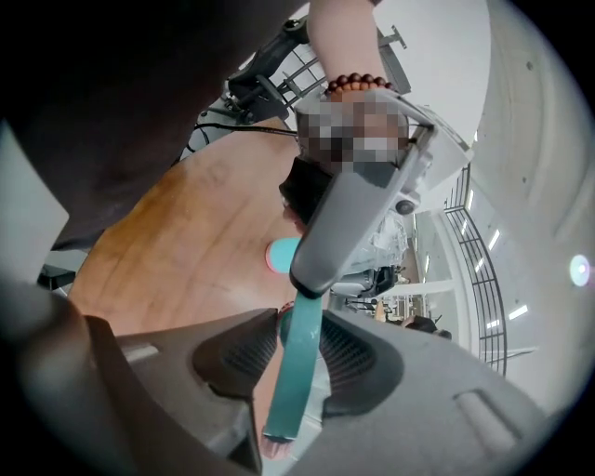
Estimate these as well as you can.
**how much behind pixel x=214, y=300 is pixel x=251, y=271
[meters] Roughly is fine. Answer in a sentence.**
My estimate is 0.07 m.

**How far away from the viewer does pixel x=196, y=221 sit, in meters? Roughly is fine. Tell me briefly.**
0.22 m.

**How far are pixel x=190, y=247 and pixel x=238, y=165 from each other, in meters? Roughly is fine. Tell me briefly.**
Roughly 0.22 m in a straight line.

